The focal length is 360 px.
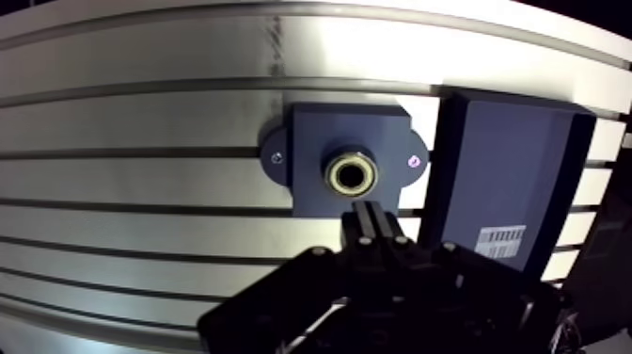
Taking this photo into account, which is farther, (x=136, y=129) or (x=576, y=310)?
(x=576, y=310)

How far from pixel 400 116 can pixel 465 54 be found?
6.9cm

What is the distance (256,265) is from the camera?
0.304 metres

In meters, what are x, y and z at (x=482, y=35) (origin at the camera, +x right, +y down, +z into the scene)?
(0.126, -0.101, 0.214)

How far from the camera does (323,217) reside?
25.0 cm

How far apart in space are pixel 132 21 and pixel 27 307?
15.33 inches

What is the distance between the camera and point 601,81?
22.4cm

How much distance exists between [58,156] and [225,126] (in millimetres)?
154

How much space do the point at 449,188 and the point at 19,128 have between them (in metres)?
0.350

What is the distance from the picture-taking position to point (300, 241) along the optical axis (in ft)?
0.956

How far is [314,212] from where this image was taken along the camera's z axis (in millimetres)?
248

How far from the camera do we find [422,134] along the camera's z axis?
249 millimetres

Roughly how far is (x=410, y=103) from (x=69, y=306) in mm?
412

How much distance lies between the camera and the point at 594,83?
225 millimetres

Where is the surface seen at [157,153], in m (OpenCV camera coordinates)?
(-0.110, -0.020, 0.259)

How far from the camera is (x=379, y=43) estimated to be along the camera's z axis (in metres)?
0.219

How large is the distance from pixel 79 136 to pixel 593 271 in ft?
8.340

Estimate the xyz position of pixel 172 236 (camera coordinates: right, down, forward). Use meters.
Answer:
(-0.109, 0.047, 0.289)

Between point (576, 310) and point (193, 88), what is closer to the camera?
point (193, 88)

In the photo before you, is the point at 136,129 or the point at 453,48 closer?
the point at 453,48

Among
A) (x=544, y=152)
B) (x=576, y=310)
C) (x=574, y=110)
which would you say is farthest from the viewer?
(x=576, y=310)

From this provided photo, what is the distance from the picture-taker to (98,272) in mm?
311

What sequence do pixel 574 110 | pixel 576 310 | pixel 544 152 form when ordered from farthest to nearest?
pixel 576 310
pixel 544 152
pixel 574 110
